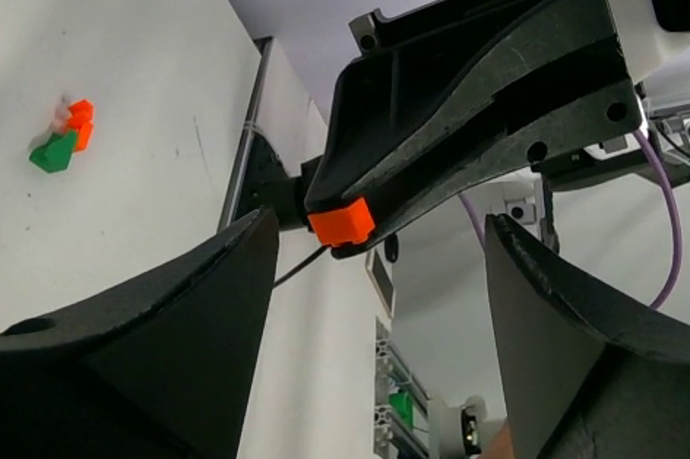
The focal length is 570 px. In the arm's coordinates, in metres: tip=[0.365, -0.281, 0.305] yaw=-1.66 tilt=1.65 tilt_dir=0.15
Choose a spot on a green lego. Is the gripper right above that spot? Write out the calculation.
Green lego: at (54, 155)
Going straight down, the gripper lands: left of the image
Gap right in the image ≈ 0.049 m
Gap up in the image ≈ 0.208 m
Image right, in the arm's axes = (cos(yaw), sin(yaw)) = (cos(-1.66), sin(-1.66)) = (-0.089, -0.996)
Image up, in the arm's axes = (-sin(yaw), cos(yaw)) = (0.996, -0.089)
Move = gap right * image right + gap up * image up = 0.049 * (-0.089, -0.996) + 0.208 * (0.996, -0.089) = (0.203, -0.067) m
Goal = tip + move = (0.365, -0.281) + (0.203, -0.067) = (0.568, -0.348) m
Length of the move = sqrt(0.203^2 + (-0.067)^2) = 0.214 m
Lined up (within 0.02 m)? 0.214 >= 0.02, so no
